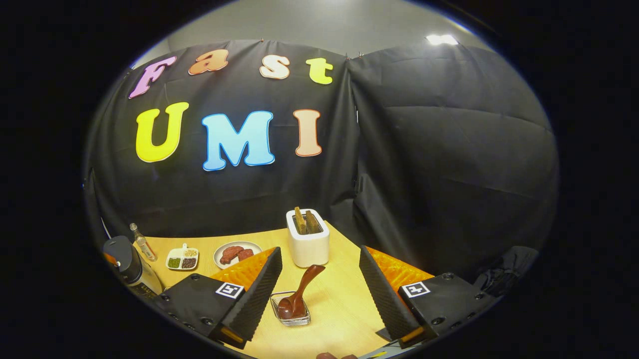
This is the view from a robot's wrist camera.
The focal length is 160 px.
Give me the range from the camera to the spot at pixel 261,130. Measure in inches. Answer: Depth: 29.2in.
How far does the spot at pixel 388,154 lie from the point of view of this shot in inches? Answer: Around 34.0in.
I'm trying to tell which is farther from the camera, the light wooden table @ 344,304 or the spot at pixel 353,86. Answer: The more distant is the spot at pixel 353,86.
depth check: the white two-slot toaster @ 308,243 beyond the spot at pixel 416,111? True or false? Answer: False.
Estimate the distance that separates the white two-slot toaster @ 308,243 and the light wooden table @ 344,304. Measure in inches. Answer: roughly 9.7in
